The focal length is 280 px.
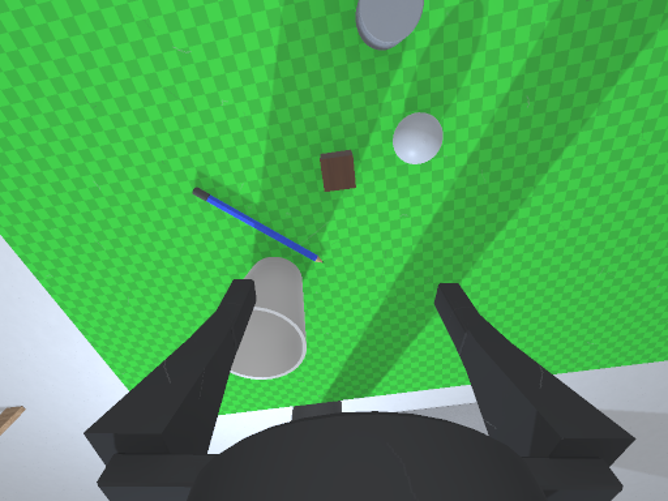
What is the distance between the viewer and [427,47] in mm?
221

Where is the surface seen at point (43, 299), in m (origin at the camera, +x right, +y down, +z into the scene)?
(-1.484, 0.250, 1.441)

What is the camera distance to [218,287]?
327 millimetres

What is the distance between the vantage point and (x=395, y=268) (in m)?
0.32

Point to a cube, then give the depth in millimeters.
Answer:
(338,170), 237 millimeters

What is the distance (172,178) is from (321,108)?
0.15 metres

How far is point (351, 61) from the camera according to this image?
22.5 cm

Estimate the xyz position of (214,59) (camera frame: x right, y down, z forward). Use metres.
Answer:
(-0.094, -0.151, 0.223)

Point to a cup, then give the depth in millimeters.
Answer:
(269,332), 294 millimeters

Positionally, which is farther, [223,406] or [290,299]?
[223,406]

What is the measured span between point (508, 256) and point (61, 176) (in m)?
0.46

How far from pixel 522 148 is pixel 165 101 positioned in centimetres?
31.6

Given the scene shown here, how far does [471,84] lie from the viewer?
0.23 metres

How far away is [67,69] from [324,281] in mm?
288

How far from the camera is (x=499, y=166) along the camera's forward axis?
0.27 meters

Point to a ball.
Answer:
[418, 138]

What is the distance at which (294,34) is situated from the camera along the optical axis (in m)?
0.22

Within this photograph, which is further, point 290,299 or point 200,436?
point 290,299

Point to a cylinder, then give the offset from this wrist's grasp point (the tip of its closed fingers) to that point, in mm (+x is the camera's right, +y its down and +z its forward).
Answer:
[386, 21], offset (30, -171, 59)

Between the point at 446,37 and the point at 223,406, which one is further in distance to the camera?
the point at 223,406

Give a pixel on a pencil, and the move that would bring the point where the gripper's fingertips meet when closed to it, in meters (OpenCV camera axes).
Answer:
[255, 223], offset (-0.084, -0.046, 0.154)

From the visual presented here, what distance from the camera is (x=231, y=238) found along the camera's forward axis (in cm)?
29.7
